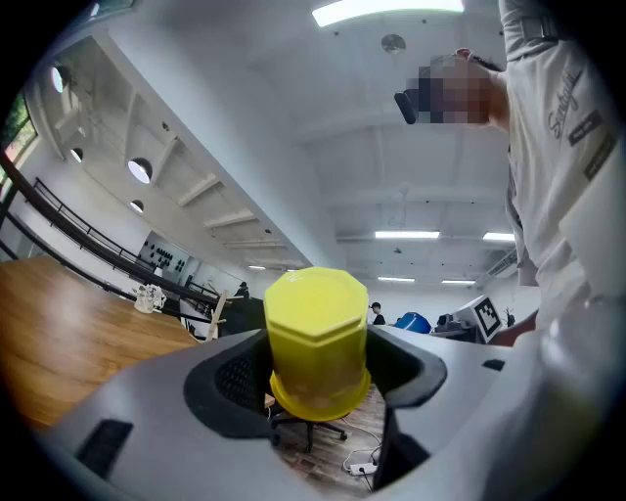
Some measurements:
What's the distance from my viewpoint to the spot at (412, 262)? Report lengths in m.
4.598 meters
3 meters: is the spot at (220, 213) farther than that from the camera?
yes
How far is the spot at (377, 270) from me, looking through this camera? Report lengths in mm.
5628 millimeters
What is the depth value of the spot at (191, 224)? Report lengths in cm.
530.4 centimeters
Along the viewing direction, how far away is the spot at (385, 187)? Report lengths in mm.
2756 millimeters
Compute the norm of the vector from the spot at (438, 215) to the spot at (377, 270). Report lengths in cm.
322.7 centimeters
